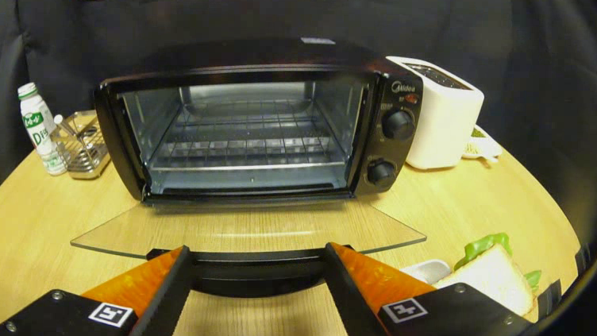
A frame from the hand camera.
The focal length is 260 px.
Operator: Calculate the distance from the toaster oven near (255,135) to the spot at pixel (83,302). Measure in cm. Answer in JSON.
Robot: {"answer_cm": 33.5}
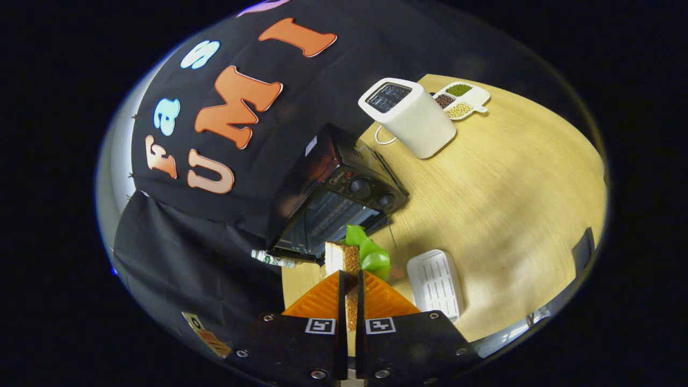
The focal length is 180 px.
Operator: Calculate the distance from the white ribbed tray near (436,282) to the white toaster near (410,116). Measure in cm. Answer in JSON.
Robot: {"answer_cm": 31.1}
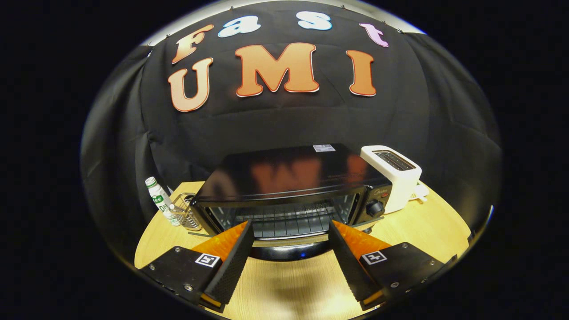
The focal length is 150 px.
Operator: Calculate the distance from the toaster oven near (289,195) to the spot at pixel (186,212). Measure in cm. Answer in JSON.
Robot: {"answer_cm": 28.1}
